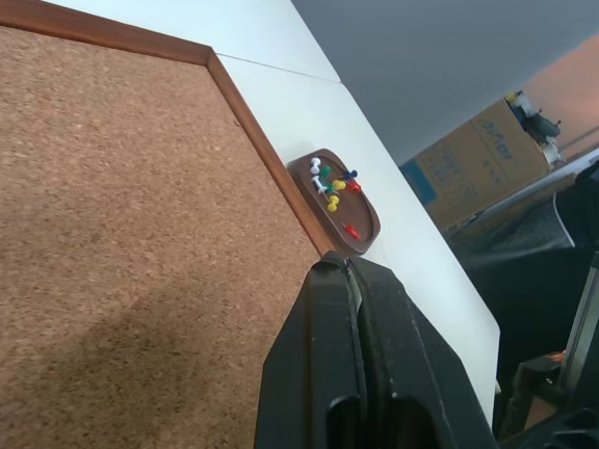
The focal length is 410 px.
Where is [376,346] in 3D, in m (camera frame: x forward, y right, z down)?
(0.064, 0.012, 0.019)

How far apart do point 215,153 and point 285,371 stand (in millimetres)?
184

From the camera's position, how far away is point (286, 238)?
0.789ft

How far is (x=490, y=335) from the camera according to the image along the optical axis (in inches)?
20.83

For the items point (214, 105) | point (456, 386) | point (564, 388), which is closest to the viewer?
point (456, 386)

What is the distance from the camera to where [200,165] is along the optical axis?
21.5 centimetres

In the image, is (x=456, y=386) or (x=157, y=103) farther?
(x=157, y=103)

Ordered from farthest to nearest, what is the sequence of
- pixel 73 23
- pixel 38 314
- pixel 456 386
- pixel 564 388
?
pixel 73 23 > pixel 564 388 > pixel 38 314 > pixel 456 386

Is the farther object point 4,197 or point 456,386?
point 4,197

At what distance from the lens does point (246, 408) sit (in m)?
0.158

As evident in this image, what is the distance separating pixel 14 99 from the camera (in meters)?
0.153

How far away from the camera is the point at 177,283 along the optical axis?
16.4 cm

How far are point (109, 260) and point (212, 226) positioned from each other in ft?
0.190

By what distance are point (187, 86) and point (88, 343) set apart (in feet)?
0.546

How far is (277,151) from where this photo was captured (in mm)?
327

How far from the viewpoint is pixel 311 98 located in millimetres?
452

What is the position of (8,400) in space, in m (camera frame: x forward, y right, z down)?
(0.106, -0.075, 0.045)

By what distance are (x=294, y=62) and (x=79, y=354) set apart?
1.363 feet

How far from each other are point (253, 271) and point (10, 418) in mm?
114

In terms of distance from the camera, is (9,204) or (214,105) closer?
(9,204)

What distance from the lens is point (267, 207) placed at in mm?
243

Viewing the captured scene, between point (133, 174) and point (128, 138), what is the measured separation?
20 mm

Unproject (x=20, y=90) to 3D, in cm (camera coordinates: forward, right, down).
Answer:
(15.7, -10.5, -5.0)
